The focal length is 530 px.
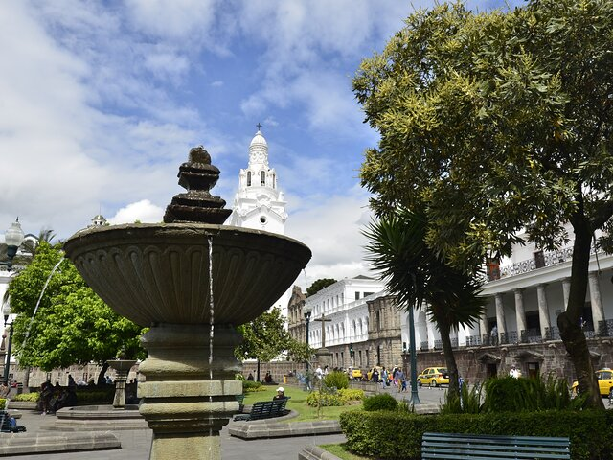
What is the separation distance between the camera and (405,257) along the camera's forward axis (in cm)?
1237

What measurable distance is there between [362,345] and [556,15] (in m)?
51.5

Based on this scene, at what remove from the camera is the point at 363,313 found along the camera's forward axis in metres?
58.5

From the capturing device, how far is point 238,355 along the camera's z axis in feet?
95.7

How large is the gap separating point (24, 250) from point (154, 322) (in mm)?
43582

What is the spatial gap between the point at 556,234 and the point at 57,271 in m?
21.2

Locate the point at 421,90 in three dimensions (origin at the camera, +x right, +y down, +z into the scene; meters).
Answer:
(2.29, -2.77, 10.47)

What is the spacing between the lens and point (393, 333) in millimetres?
50315

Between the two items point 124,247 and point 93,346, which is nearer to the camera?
point 124,247

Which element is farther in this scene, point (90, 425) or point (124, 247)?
point (90, 425)

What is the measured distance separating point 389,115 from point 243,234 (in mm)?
5962

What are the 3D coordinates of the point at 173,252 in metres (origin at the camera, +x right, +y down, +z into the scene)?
(-1.09, 0.19, 4.30)

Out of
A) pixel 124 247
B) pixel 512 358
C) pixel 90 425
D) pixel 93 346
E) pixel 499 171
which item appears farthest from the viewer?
pixel 512 358

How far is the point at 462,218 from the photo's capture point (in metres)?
9.24

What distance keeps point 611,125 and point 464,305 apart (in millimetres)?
5434

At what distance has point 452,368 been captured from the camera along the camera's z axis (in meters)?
11.8

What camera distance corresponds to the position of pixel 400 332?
49.9 meters

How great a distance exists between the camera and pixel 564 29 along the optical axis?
838 centimetres

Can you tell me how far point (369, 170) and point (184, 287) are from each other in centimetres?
683

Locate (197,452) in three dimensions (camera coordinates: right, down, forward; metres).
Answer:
(-1.00, 2.04, 4.80)

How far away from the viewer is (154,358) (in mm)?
4886

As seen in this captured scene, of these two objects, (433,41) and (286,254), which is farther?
(433,41)

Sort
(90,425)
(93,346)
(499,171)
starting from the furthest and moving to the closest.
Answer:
(93,346), (90,425), (499,171)
